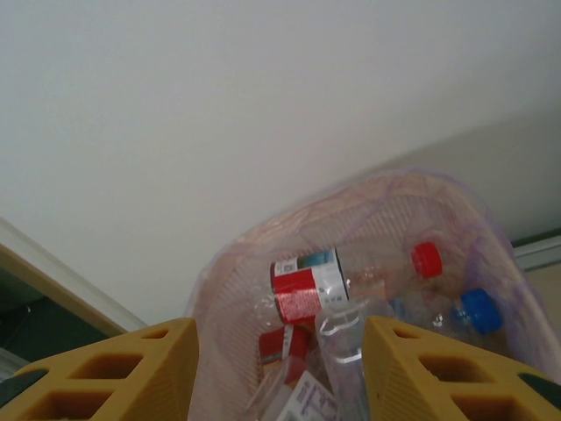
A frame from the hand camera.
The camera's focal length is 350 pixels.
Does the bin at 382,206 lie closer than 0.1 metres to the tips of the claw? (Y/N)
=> N
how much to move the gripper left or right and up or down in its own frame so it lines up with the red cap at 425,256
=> right by 0.133 metres, down by 0.111 metres
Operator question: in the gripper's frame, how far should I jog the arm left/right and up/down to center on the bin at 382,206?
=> right by 0.094 metres, down by 0.071 metres
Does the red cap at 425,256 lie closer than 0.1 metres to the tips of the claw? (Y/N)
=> N
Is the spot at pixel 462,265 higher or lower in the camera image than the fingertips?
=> higher
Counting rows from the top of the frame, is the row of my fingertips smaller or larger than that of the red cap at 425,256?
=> larger
